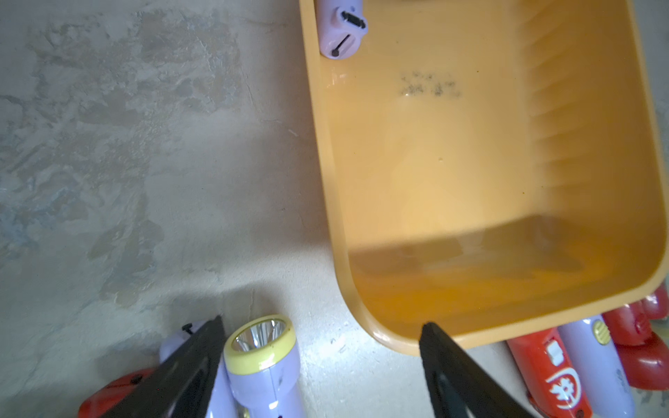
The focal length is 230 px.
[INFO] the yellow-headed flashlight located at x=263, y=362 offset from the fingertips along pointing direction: 1.7 centimeters
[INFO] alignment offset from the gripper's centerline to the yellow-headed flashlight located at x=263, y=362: Left 3.5 centimeters; down 4.6 centimeters
